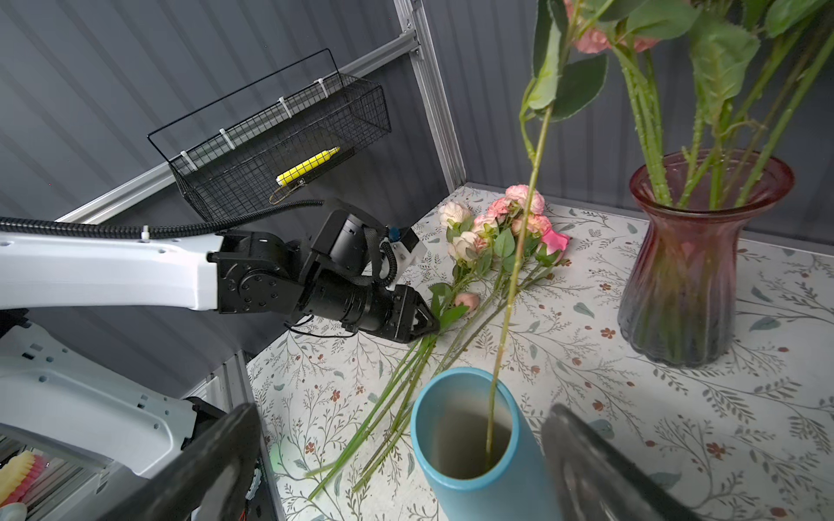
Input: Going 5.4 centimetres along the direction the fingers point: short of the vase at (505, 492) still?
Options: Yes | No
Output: No
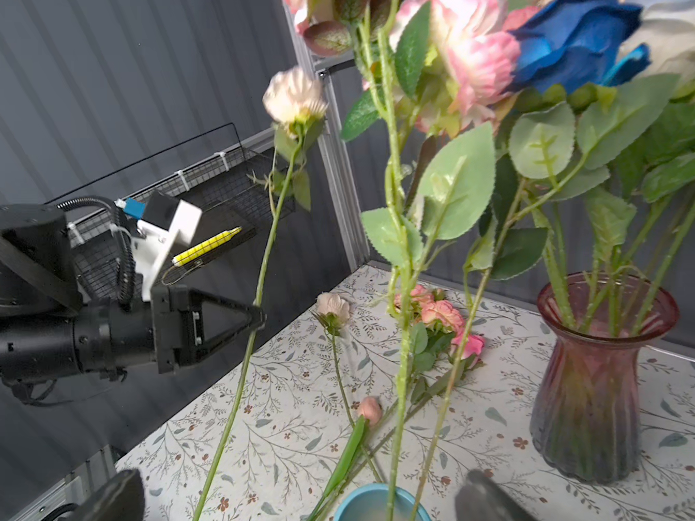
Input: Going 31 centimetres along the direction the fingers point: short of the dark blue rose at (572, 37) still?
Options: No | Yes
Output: No
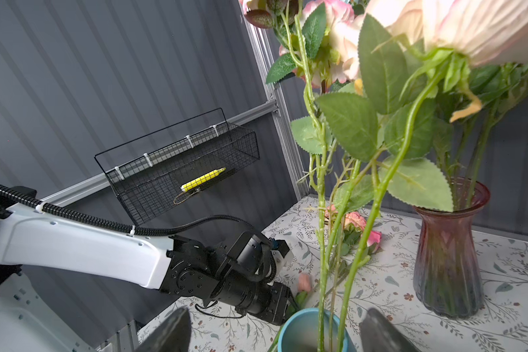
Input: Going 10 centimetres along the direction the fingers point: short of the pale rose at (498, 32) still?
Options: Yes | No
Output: No
